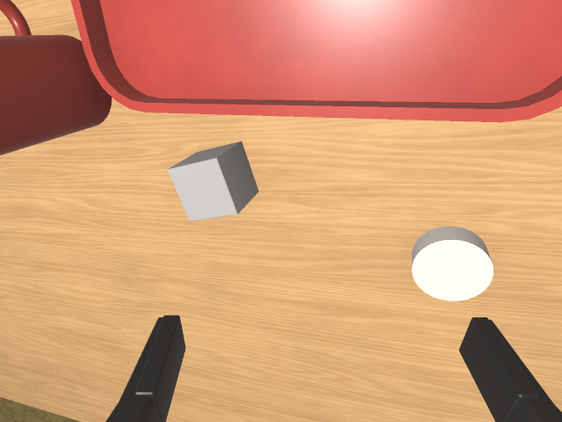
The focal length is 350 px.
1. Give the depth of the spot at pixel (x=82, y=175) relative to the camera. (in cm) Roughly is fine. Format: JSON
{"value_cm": 33}
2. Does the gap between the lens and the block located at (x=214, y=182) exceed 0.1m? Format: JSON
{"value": true}
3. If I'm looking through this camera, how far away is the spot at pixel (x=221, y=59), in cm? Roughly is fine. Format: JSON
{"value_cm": 24}
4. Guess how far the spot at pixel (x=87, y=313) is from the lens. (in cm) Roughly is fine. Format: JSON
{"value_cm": 43}
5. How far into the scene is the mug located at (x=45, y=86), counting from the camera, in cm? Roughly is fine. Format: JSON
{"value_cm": 23}
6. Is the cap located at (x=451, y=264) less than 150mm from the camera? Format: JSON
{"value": false}
